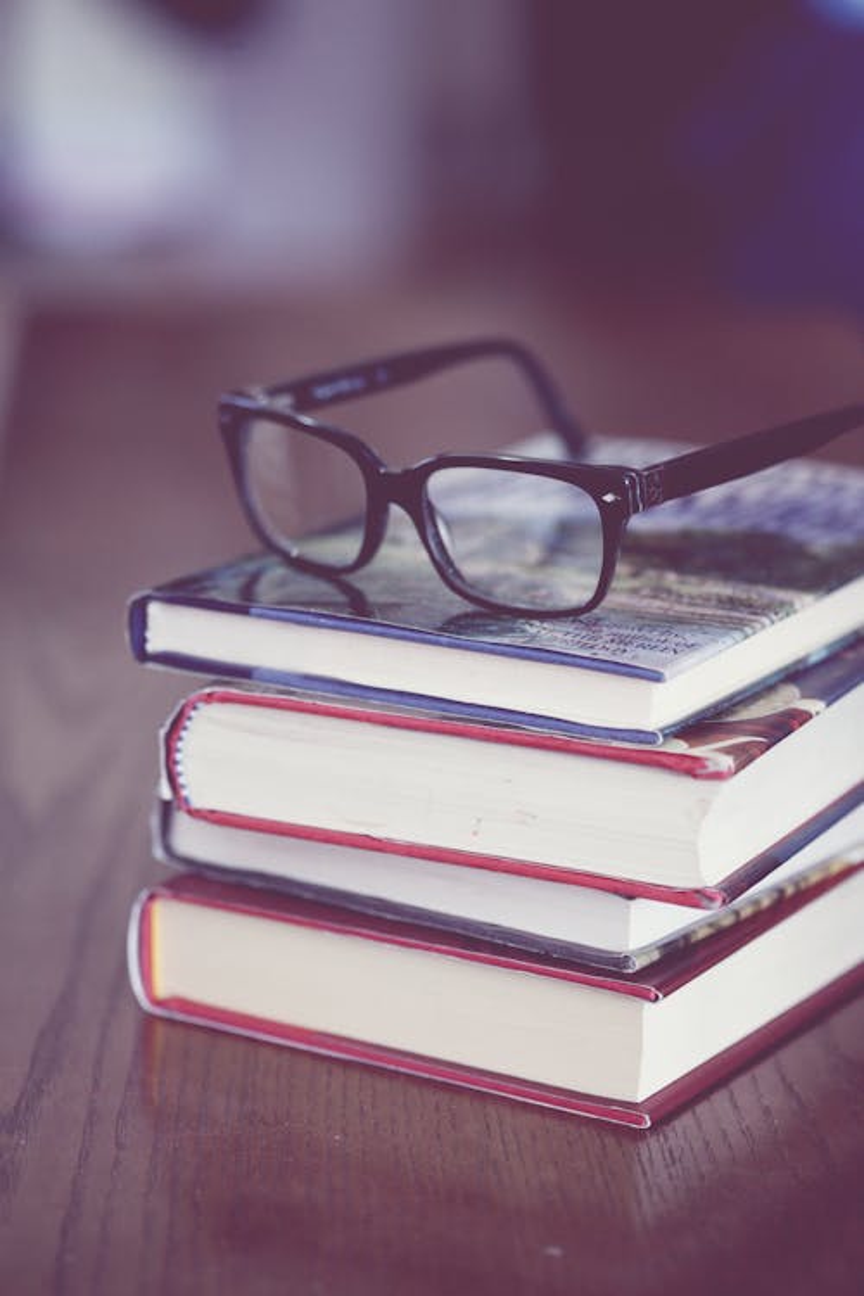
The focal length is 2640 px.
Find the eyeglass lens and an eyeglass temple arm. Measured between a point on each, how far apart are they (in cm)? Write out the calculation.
Eyeglass lens: at (519, 536), depth ≈ 74.1 cm
Eyeglass temple arm: at (424, 368), depth ≈ 81.2 cm
Offset across the image ≈ 6.1 cm
Depth offset = 81.2 - 74.1 = 7.1 cm
Distance = √(offset across the image² + depth offset²) = √(6.1² + 7.1²) = 9.4 cm
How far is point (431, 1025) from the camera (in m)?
0.664
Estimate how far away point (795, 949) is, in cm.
68.4
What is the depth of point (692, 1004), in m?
0.649
